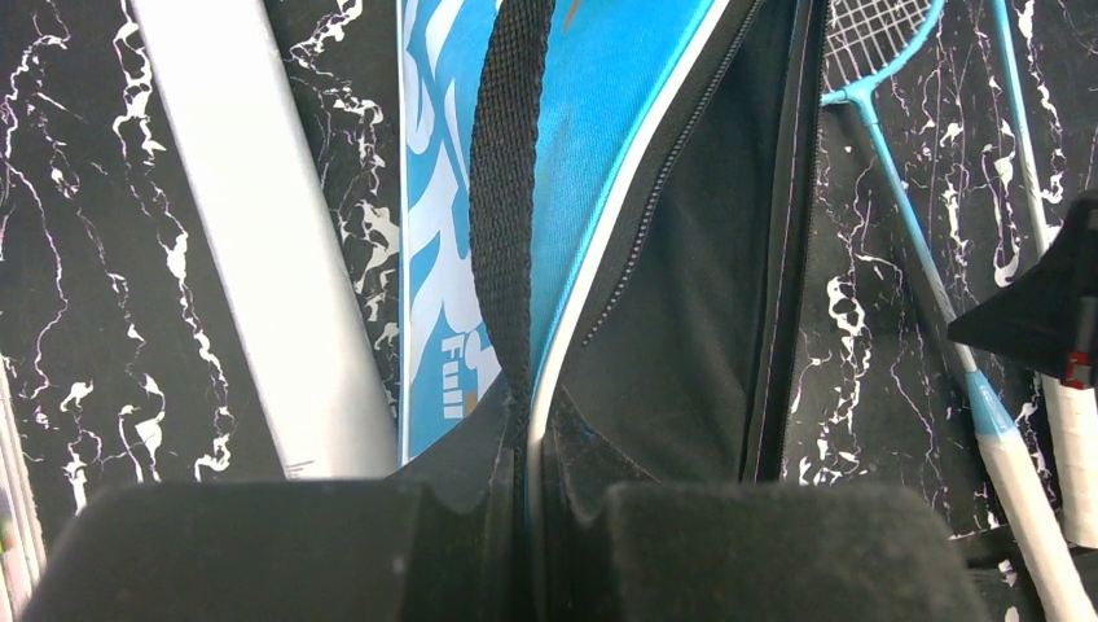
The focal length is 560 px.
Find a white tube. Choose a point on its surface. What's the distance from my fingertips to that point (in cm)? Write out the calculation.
Where the fingertips would meet: pixel (530, 383), depth ≈ 14.9 cm
White tube: pixel (219, 74), depth ≈ 31.1 cm
Forward = object depth - fingertip depth = 31.1 - 14.9 = 16.2 cm
Right of the fingertips ≈ -17.6 cm
Down from the fingertips ≈ -15.3 cm
Distance = √(forward² + right² + down²) = √(16.2² + (-17.6)² + (-15.3)²) = 28.4 cm
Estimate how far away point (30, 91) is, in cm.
33.5
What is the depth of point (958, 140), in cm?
39.8
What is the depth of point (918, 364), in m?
0.396
